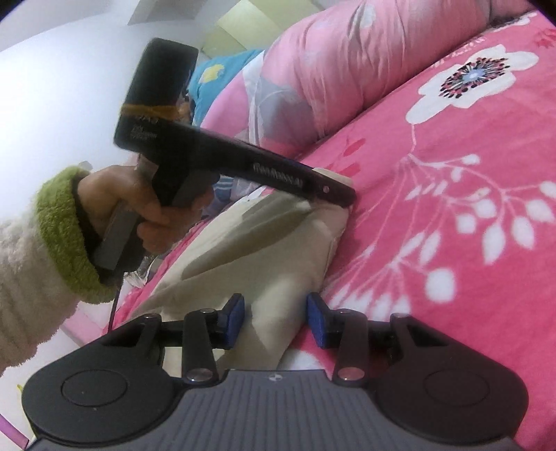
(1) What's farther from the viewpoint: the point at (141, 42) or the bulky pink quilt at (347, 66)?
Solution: point at (141, 42)
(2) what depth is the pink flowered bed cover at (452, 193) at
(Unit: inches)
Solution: 5.1
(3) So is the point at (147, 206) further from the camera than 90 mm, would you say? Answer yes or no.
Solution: Yes
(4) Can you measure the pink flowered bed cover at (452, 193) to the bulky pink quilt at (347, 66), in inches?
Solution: 16.3
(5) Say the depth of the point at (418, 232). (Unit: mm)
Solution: 134
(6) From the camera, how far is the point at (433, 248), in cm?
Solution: 11.6
